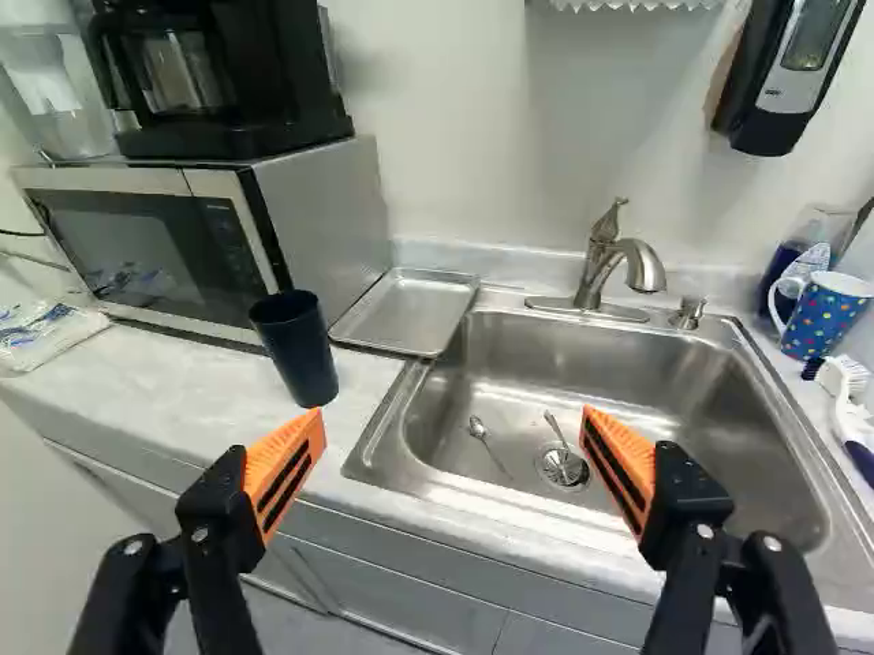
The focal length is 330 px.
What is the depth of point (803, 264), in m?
0.557
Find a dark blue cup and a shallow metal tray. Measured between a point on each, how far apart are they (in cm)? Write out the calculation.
Dark blue cup: pixel (297, 347), depth: about 43.5 cm
Shallow metal tray: pixel (407, 313), depth: about 72.3 cm
Difference across the image: about 13.1 cm
Depth difference = 72.3 - 43.5 = 28.8 cm
Straight-line distance = sqrt(difference across the image^2 + depth difference^2) = sqrt(13.1^2 + 28.8^2) = 31.6 cm
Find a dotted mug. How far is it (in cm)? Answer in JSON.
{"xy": [824, 315], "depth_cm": 51.6}
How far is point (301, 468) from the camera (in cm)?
15.8
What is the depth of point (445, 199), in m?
0.772
